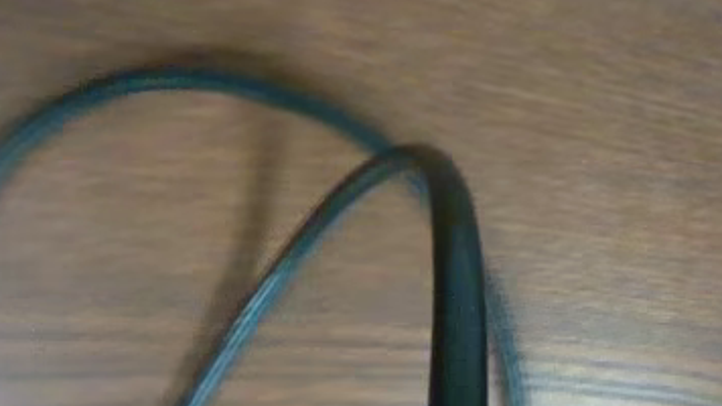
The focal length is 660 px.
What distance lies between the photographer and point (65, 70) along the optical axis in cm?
17.1

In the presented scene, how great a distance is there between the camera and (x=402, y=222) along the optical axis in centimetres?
17.8

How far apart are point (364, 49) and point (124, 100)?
60 millimetres

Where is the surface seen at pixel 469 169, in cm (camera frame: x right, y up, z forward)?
(3.0, 0.9, 17.9)

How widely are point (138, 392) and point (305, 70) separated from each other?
93 millimetres

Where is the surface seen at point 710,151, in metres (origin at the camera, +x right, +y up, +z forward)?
(0.103, 0.016, 0.184)

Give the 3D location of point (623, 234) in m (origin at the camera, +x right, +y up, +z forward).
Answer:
(0.076, -0.009, 0.183)

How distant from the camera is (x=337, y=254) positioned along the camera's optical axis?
17.7 centimetres

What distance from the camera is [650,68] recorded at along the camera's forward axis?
182 millimetres

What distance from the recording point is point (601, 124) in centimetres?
18.2

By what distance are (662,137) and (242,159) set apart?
0.117m

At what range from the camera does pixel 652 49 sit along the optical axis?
0.182m

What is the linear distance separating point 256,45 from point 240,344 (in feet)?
0.250

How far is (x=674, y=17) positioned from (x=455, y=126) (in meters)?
0.072

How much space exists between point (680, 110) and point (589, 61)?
3.1 cm

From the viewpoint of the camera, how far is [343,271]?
0.178 metres

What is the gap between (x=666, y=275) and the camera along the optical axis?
0.606 feet

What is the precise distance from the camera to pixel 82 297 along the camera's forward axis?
0.566 ft
